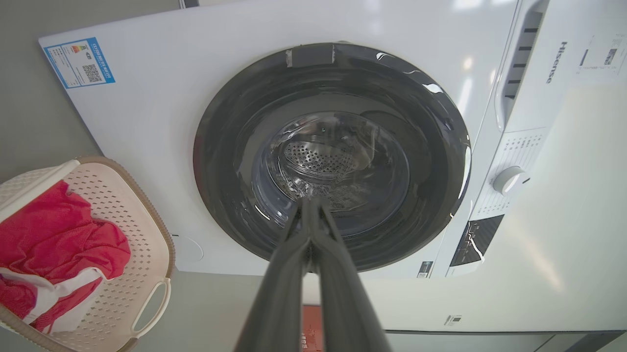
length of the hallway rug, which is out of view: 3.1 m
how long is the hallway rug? 3.1 m
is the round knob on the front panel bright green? no, it's white
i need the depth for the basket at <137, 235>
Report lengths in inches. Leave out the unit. 18.0
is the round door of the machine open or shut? it's shut
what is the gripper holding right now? nothing that i can see
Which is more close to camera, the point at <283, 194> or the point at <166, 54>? point at <166, 54>
